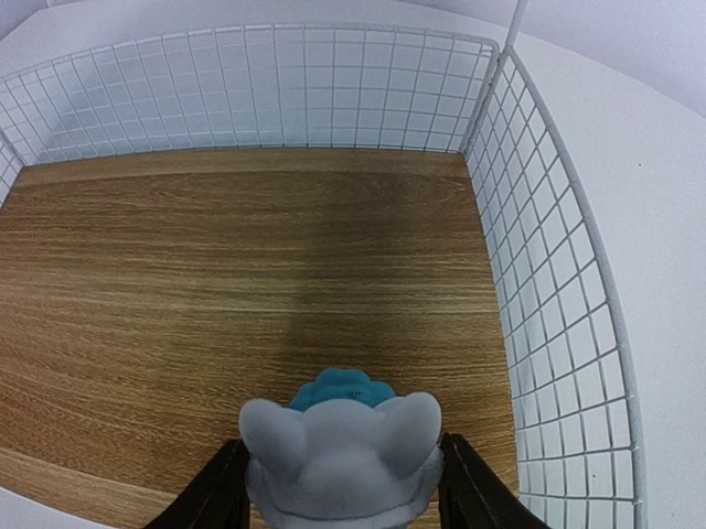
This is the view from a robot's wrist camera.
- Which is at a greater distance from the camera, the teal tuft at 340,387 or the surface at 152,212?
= surface at 152,212
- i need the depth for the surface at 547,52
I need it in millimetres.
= 300
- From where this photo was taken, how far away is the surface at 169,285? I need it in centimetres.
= 15.4
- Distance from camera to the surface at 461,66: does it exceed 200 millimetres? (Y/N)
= Y
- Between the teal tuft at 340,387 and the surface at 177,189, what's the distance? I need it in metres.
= 0.139
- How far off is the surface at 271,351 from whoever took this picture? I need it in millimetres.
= 144
